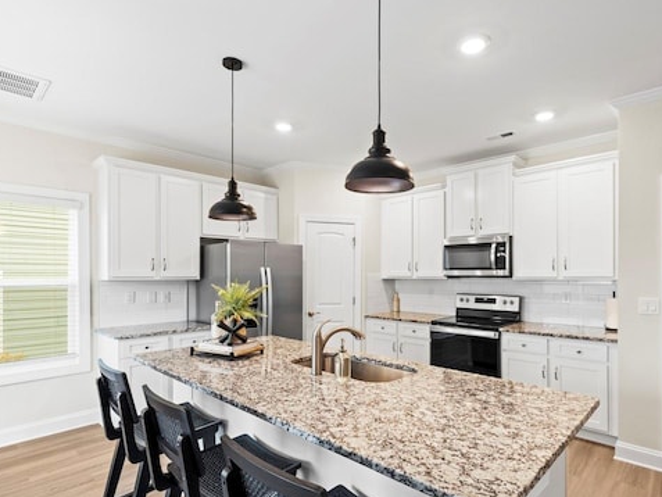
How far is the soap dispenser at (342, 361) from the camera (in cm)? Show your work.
Opposite edges: (343, 339), (343, 380)
Real span ≈ 19.3 cm
Apparent span = 380 − 339 = 41 px
Focal length ≈ 410 px
Depth = focal length × real span / apparent span = 410 × 19.3 / 41 = 193.0 cm
